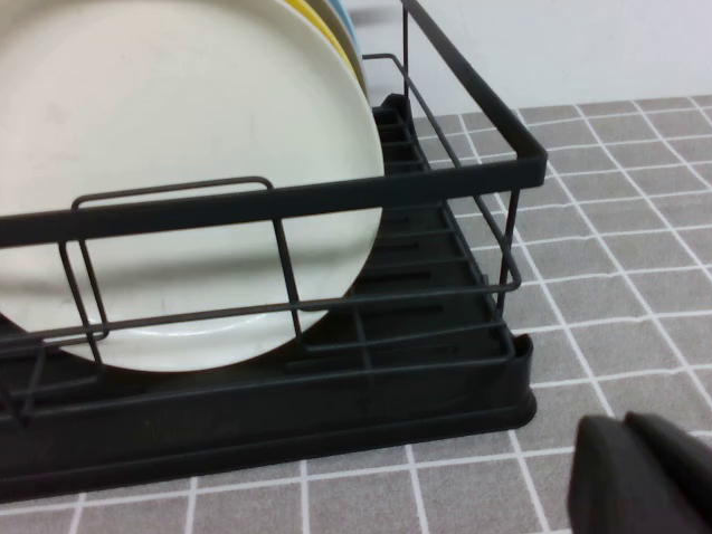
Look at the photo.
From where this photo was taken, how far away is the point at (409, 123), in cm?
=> 53.1
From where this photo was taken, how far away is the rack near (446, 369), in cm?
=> 31.5
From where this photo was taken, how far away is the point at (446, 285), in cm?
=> 38.7
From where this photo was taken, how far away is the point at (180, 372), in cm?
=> 32.6
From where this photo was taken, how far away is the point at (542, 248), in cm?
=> 43.3
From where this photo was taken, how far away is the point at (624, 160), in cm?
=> 51.5
